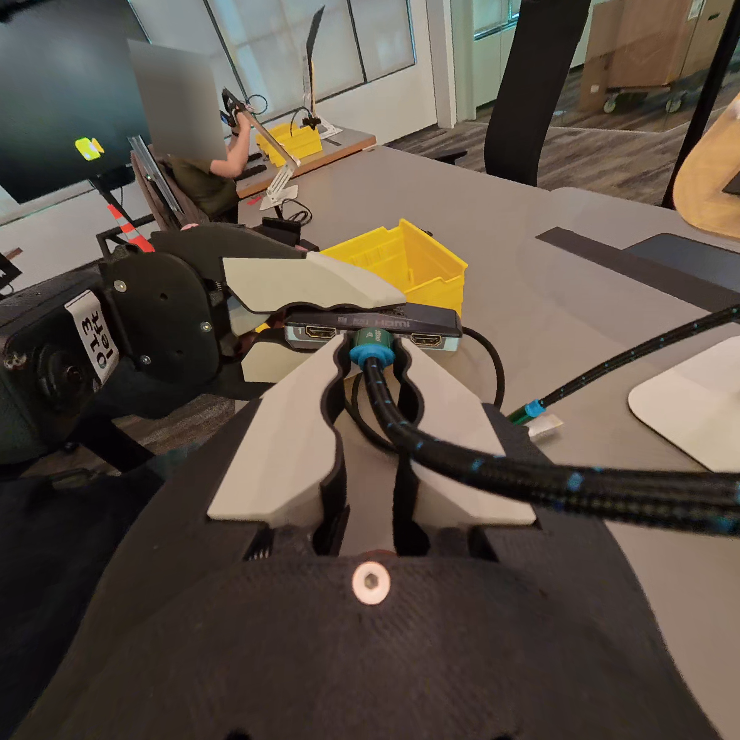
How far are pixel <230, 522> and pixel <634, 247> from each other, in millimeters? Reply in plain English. The actual distance between pixel <230, 522> and pixel <634, 247> is close to 620 millimetres.
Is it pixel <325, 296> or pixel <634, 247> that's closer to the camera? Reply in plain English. When pixel <325, 296> and pixel <634, 247> are compared by distance to the camera, the closer is pixel <325, 296>.
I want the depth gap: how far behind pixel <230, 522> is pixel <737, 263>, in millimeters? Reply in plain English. Relative to pixel <230, 522>, pixel <737, 263> is further back by 326 millimetres.
